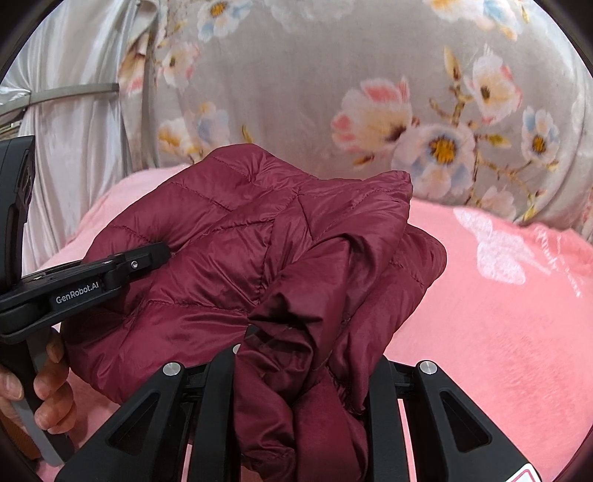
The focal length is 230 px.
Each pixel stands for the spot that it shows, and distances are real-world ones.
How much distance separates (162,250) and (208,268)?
57 millimetres

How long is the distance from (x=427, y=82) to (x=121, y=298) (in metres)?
0.569

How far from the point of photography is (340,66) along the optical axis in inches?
13.67

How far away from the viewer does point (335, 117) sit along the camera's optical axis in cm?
42.6

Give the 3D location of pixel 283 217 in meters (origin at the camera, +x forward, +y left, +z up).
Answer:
(0.135, 0.008, 0.019)

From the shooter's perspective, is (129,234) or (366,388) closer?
(366,388)

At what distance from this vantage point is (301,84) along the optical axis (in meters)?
0.396

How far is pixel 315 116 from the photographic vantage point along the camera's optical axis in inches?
17.27

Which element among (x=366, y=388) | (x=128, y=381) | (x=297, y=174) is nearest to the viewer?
(x=366, y=388)

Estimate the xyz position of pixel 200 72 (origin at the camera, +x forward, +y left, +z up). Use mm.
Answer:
(424, 253, 457)

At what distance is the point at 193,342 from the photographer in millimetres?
96

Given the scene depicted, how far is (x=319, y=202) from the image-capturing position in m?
0.144

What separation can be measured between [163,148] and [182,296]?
0.692 metres

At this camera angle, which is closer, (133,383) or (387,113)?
(133,383)

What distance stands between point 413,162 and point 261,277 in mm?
486

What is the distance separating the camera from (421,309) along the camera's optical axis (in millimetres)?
229

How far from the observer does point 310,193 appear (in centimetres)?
15.6

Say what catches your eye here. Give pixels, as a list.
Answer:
- shiny silvery curtain (74, 122)
- grey band (70, 92)
